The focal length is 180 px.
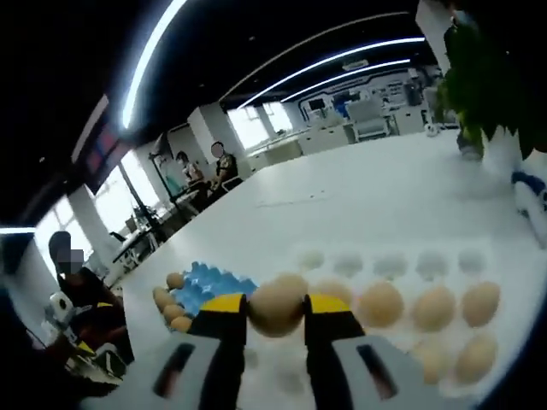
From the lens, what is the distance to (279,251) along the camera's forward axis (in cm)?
35.5

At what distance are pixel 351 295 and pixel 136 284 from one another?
0.729m

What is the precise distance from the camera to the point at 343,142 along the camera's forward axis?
2.315 meters

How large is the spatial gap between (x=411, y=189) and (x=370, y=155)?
339 mm

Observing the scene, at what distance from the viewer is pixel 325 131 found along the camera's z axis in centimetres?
239.1

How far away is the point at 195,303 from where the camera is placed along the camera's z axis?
238 millimetres

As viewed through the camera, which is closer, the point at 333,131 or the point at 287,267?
the point at 287,267

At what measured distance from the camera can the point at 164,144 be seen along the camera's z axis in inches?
61.44

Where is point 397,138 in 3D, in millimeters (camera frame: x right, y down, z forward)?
(568, -341, 656)

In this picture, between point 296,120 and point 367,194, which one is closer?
point 367,194

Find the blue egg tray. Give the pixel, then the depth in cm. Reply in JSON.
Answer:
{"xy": [208, 283], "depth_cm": 28.5}

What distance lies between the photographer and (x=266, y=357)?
13.3cm

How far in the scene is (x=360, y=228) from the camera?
302 mm

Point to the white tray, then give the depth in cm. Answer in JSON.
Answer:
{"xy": [389, 263], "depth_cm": 16.7}

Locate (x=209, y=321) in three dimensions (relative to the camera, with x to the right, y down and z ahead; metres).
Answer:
(-0.033, 0.054, 0.072)

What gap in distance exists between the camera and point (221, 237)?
53.6 centimetres

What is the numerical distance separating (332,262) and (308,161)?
751mm

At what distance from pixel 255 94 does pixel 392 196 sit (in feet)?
19.754

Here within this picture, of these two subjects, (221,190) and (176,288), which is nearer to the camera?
(176,288)
